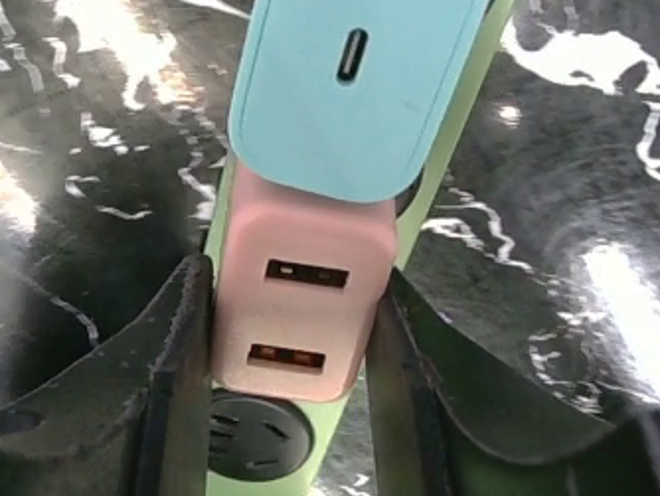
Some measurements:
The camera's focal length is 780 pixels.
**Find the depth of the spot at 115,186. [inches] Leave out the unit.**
8.1

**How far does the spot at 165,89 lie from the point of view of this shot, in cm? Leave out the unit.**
18.6

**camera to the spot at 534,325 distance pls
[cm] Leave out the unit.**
23.1

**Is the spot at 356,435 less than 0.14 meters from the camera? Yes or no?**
no

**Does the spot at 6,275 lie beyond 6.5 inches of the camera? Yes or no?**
yes

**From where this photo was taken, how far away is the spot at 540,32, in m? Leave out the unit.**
0.175

